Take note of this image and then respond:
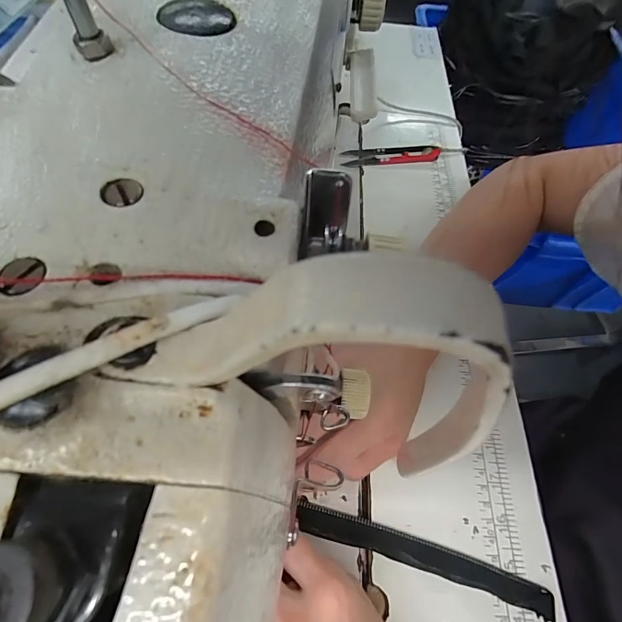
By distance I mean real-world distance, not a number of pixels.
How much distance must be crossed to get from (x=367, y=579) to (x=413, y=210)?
0.304 metres

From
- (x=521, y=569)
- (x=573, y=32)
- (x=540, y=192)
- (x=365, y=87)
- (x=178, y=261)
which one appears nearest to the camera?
(x=178, y=261)

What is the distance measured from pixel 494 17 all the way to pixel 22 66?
2.224 ft

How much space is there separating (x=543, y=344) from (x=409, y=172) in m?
0.834

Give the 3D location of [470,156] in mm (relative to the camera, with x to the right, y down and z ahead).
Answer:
(315, -307, 755)

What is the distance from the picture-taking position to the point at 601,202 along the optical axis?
27.0 centimetres

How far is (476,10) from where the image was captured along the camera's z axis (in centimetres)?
58.6

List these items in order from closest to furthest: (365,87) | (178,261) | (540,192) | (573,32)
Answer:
(178,261) < (540,192) < (365,87) < (573,32)

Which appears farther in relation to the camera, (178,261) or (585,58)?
(585,58)

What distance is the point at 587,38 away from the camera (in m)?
0.604

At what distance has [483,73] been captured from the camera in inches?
24.59

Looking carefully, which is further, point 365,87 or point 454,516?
point 365,87

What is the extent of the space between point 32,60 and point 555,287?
0.764 meters

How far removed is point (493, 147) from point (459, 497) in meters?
0.697

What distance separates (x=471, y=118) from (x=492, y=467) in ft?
2.119

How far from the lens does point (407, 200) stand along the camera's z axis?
382mm

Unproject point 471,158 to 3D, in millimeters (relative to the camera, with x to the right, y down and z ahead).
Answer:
(319, -304, 757)

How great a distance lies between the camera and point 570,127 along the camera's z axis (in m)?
0.674

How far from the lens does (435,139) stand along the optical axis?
0.430 m

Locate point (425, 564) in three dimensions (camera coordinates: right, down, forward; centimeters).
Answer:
(6.8, 15.0, 23.1)

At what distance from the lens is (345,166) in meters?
0.400

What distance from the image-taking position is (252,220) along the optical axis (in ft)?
0.242

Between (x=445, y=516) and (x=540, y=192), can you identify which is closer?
(x=445, y=516)
